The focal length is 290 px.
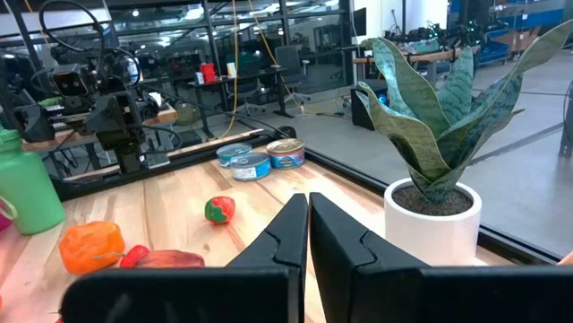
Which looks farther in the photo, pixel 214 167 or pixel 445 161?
pixel 214 167

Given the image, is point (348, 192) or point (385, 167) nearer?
point (348, 192)

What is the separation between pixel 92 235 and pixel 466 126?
1.432 feet

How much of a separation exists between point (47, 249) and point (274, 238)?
554 mm

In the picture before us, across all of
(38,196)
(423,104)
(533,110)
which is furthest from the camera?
(533,110)

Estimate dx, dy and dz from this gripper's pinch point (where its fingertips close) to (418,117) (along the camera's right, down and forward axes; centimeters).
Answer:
(11.3, -5.7, 16.2)

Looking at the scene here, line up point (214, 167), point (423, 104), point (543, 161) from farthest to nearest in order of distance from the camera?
point (543, 161), point (214, 167), point (423, 104)

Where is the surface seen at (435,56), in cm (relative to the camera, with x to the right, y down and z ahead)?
(161.4, -110.1, 311.5)

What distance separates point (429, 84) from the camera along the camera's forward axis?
0.245 metres

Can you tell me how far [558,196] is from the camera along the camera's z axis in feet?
6.073

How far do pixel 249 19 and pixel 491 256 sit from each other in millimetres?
5017

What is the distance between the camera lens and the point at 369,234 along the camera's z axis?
72 mm

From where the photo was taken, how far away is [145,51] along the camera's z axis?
4244 mm

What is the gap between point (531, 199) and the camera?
1.870 m

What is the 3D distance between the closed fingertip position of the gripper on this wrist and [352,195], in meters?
0.399

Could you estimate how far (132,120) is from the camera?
53.4cm

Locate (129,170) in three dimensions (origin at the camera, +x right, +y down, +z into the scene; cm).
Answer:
(-36.7, 2.6, 68.4)

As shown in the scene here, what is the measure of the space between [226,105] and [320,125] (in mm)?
1716

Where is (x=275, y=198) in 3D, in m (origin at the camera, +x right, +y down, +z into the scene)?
(-0.018, 0.069, 0.517)

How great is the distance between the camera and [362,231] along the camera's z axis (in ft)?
0.242

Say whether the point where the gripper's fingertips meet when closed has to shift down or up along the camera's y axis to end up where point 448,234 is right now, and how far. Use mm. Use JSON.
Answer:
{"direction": "down", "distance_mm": 54}

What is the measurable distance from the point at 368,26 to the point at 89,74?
479.3 centimetres

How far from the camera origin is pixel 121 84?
23.74 inches

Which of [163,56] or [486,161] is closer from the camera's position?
[486,161]

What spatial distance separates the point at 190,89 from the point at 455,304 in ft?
16.581

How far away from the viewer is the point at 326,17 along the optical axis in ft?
16.561

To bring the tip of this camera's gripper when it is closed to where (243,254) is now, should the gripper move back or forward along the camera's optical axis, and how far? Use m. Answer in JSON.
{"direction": "back", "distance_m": 0.045}
